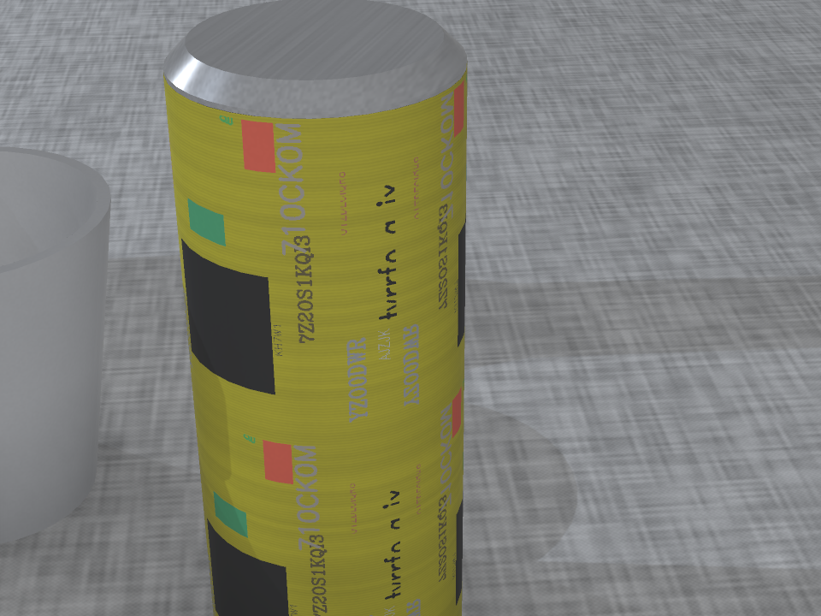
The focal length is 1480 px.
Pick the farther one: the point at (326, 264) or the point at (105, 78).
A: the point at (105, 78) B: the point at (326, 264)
A
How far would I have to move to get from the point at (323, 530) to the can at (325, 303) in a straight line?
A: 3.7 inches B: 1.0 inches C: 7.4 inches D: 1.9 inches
D
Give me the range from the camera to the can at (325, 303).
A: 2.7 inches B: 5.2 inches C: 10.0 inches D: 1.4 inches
C
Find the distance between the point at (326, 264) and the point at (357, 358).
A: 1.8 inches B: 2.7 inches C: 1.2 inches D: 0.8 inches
D
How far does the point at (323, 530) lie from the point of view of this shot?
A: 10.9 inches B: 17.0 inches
A
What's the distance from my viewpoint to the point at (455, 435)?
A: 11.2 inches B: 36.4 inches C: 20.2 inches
A
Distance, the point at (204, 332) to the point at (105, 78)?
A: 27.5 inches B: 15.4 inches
B
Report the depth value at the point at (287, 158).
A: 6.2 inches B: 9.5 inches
B
